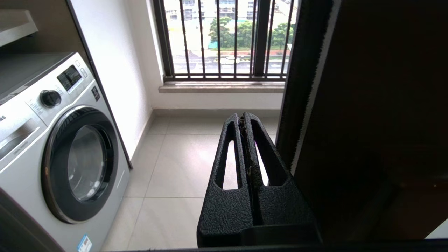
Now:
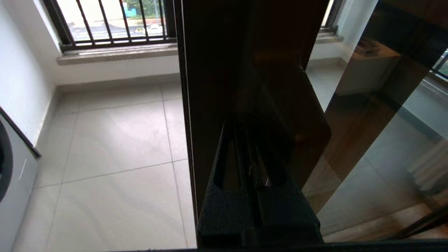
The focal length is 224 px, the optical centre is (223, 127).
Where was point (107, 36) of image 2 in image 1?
[201, 71]
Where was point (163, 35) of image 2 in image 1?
[249, 74]
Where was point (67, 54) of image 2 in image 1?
[166, 84]
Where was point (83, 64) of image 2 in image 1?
[178, 93]
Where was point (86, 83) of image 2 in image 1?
[176, 109]
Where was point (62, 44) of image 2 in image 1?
[165, 76]
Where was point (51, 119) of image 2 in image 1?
[145, 137]
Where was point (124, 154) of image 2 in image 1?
[199, 181]
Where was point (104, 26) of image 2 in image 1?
[200, 63]
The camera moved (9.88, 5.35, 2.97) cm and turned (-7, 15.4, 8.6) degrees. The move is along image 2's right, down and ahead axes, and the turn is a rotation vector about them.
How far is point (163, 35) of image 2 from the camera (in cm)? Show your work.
In image 1: (249, 74)
Lens distortion: small
Without the rotation = (249, 74) rotated by (7, -15.4, -8.6) degrees = (178, 44)
Disparity in x = 178 - 163 = 15 px
Pixels from centre = 178 - 223 = -45 px
Depth = (focal length * move right - pixels from centre * move ahead) / disparity = (224 * 9.88 - (-45) * 2.97) / 15 = (2213.12 - (-133.65)) / 15 = 2346.77 / 15 = 156.5 cm
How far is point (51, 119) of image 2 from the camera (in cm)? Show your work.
In image 1: (145, 137)
Lens distortion: small
Without the rotation = (145, 137) rotated by (7, -15.4, -8.6) degrees = (70, 127)
Disparity in x = 70 - 51 = 19 px
Pixels from centre = 70 - 223 = -153 px
Depth = (focal length * move right - pixels from centre * move ahead) / disparity = (224 * 9.88 - (-153) * 2.97) / 19 = (2213.12 - (-454.41)) / 19 = 2667.53 / 19 = 140.4 cm
